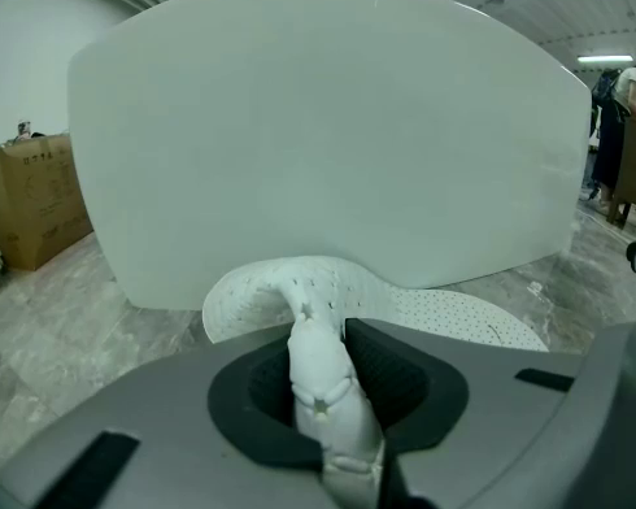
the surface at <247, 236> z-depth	12.6 in.
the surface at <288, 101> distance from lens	8.4 in.
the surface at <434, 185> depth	11.2 in.
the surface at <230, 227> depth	12.2 in.
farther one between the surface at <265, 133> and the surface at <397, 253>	The surface at <397, 253>.
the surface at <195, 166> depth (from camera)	9.9 in.
